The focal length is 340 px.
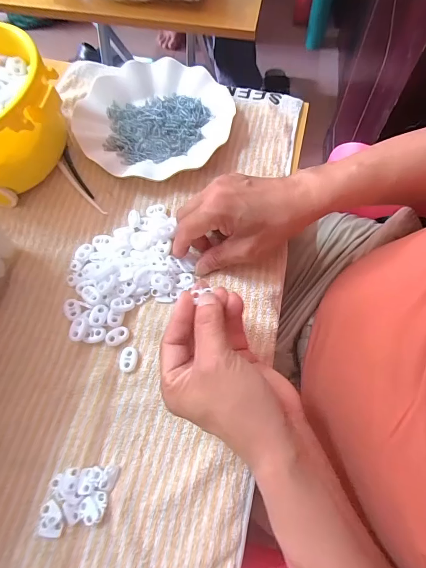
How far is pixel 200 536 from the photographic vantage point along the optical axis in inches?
10.92

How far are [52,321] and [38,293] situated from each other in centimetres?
3.5

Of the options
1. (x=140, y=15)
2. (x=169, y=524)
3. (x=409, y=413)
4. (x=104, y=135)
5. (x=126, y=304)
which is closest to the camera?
(x=409, y=413)

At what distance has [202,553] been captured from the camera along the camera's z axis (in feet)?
0.891

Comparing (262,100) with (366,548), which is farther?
(262,100)

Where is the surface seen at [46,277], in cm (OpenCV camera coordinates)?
(-17.1, -0.9, 36.2)

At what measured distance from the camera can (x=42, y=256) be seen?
1.213 feet

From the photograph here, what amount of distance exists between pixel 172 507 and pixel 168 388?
0.106m

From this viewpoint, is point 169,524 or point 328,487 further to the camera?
point 169,524

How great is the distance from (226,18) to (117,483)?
2.008ft

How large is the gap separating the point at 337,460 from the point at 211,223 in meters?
0.218

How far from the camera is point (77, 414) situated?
31.6cm

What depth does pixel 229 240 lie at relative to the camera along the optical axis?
12.35 inches

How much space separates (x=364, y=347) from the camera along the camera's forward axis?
26.0 centimetres

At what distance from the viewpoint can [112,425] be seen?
31.0 centimetres

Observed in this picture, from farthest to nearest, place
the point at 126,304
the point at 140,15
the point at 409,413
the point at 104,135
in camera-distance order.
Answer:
the point at 140,15, the point at 104,135, the point at 126,304, the point at 409,413

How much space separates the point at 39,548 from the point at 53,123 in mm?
377

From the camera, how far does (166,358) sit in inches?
10.35

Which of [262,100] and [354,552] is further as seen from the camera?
[262,100]

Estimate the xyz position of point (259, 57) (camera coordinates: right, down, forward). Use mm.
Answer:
(158, -769, 1087)

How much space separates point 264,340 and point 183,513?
0.154 m

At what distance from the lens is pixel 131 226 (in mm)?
364

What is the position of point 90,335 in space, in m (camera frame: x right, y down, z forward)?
(-0.114, 0.048, 0.330)
